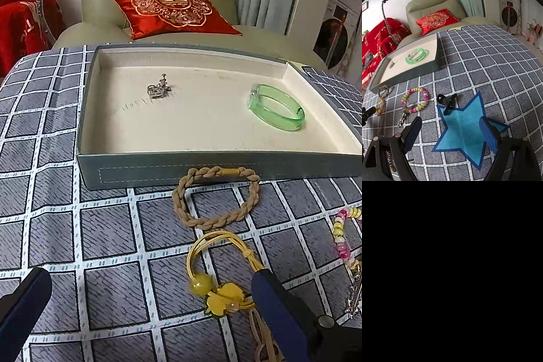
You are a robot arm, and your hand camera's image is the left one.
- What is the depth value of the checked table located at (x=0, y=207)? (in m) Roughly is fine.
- Estimated at 0.14 meters.
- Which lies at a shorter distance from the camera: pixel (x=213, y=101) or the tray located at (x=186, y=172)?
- The tray located at (x=186, y=172) is closer.
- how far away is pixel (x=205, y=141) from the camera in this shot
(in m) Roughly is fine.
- Pixel (x=205, y=141) sits about 0.21 meters away.
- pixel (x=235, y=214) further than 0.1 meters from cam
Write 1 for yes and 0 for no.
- 1
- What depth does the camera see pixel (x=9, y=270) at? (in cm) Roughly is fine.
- Roughly 12 centimeters.
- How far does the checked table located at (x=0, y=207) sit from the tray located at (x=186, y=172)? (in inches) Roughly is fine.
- My estimate is 6 inches.
